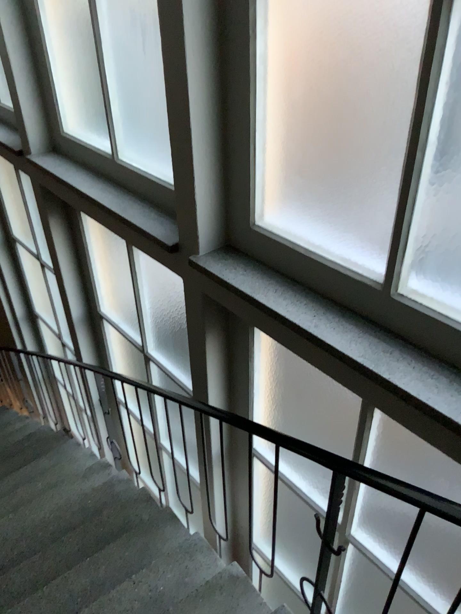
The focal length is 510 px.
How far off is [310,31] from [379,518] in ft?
5.99

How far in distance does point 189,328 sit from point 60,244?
162 centimetres

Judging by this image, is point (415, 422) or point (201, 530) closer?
point (415, 422)

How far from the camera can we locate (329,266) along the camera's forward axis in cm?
169

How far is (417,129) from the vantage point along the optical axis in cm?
128

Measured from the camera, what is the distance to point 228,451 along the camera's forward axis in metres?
2.77

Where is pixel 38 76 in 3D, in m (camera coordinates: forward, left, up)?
(2.93, 1.10, 1.28)

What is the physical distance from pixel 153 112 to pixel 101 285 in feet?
5.54

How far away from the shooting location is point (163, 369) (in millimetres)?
3154

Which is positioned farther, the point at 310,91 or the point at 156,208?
the point at 156,208

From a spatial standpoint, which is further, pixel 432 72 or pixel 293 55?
pixel 293 55

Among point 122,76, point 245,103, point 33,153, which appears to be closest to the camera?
point 245,103

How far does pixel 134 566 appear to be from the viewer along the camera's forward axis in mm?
2434

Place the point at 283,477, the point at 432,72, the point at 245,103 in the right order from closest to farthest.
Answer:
the point at 432,72 < the point at 245,103 < the point at 283,477

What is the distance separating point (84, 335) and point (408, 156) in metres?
3.05

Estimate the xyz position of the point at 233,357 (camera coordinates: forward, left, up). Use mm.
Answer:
(2404, -16, -269)

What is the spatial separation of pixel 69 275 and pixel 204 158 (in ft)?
6.70

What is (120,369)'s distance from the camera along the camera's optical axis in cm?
368

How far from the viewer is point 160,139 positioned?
232 centimetres

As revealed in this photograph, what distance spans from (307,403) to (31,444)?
10.1 feet

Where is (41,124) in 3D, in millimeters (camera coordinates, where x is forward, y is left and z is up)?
(3088, 1142, 1064)

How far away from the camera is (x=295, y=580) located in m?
1.83

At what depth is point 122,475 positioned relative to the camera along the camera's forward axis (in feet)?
11.3
